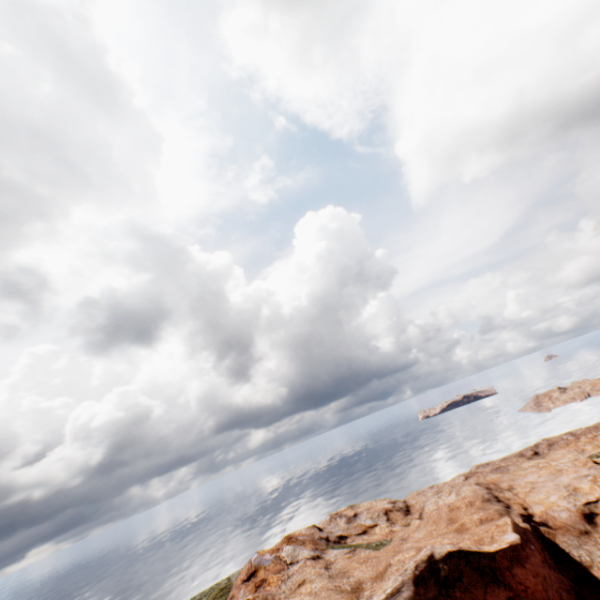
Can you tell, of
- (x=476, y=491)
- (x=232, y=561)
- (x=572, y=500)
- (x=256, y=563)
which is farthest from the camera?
(x=232, y=561)

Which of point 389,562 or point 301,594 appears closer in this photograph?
point 301,594

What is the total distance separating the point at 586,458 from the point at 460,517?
21698 millimetres

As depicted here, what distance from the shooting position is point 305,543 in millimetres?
27781

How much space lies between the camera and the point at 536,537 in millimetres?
23734

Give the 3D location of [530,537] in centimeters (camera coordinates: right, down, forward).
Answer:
(1637, 1691, 2134)

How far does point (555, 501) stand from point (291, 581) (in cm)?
2760

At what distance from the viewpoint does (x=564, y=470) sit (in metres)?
35.9

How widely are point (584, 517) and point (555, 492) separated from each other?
414cm

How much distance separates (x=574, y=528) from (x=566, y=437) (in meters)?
33.3

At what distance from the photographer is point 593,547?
23.2m

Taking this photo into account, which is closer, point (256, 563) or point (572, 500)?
point (256, 563)

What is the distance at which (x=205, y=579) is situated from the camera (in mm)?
70438

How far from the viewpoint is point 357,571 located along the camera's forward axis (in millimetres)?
19953

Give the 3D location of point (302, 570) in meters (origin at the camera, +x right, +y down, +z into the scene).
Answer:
(0.16, 18.33, 20.33)

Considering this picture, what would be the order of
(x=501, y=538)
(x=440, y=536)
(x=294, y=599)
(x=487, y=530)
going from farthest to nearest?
(x=440, y=536) > (x=487, y=530) > (x=501, y=538) > (x=294, y=599)

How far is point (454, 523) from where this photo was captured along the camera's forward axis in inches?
1104

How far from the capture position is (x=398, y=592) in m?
13.9

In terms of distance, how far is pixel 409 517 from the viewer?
3594cm

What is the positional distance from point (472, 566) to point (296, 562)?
12.1m

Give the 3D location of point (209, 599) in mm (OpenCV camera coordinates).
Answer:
(-7101, 23510, 23547)

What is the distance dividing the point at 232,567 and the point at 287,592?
7184 cm

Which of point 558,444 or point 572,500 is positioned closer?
point 572,500
